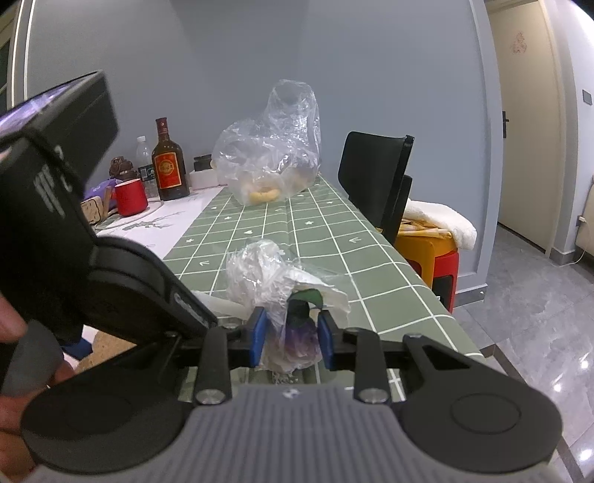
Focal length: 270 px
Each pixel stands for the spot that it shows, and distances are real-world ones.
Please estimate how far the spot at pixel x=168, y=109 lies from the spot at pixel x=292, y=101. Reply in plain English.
The estimated distance from the spot at pixel x=292, y=101 to the spot at pixel x=168, y=109 is 43.4 cm.
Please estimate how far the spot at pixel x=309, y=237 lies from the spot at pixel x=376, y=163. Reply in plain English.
The estimated distance from the spot at pixel x=376, y=163 to the spot at pixel x=309, y=237 is 24.8 cm.
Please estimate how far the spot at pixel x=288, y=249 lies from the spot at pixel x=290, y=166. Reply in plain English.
The estimated distance from the spot at pixel x=290, y=166 to the spot at pixel x=288, y=249 is 22.9 cm.
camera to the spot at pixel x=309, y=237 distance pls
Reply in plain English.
The spot at pixel x=309, y=237 lies at roughly 37.6 cm from the camera.
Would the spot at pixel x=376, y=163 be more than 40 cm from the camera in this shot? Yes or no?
yes
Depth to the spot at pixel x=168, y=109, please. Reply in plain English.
The camera is separated from the spot at pixel x=168, y=109 by 80.5 cm.
